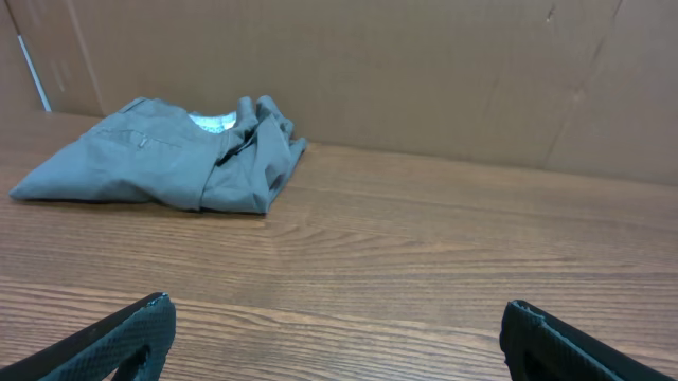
**Question:** depth from camera for pixel 513,17
(in centimetres)
**Answer:** 50.0 centimeters from the camera.

**Question:** Is pixel 327,272 in excess of 50 centimeters from the lens? Return a boolean.
**Answer:** false

**Question:** How far apart are pixel 282,143 and pixel 513,17 in real space, point to point? (in centimetres)
**Answer:** Somewhere around 38.5 centimeters.

